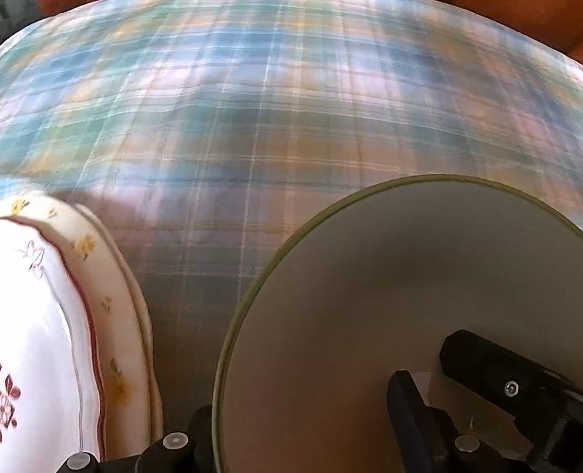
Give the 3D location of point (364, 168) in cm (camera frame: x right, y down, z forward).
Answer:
(4.6, -4.4, 21.1)

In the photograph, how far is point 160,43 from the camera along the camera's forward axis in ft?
0.891

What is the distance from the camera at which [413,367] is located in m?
0.107

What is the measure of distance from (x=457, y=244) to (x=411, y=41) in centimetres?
30.0

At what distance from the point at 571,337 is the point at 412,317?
5.8cm

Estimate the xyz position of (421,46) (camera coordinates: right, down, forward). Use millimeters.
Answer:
(126, -203, 297)

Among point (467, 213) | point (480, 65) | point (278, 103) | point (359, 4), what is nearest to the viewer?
point (467, 213)

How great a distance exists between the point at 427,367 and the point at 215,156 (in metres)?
0.169

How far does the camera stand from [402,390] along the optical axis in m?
0.090

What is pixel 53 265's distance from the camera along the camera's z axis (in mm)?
119

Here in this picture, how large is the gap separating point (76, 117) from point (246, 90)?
0.458 feet

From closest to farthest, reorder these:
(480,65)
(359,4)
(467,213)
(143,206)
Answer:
(467,213)
(143,206)
(480,65)
(359,4)

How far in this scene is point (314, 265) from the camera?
0.284 ft

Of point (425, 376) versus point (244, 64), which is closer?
point (425, 376)

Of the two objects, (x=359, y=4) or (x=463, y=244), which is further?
(x=359, y=4)

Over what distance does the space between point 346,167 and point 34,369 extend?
0.683 feet

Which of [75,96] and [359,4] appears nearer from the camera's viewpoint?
[75,96]

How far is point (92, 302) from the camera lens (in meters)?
0.118

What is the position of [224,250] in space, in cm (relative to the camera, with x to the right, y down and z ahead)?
(-3.6, 0.7, 17.9)

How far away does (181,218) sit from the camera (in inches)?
7.34

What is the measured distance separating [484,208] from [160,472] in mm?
110

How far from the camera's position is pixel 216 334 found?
15.9cm

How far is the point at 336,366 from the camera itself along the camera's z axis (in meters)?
0.095
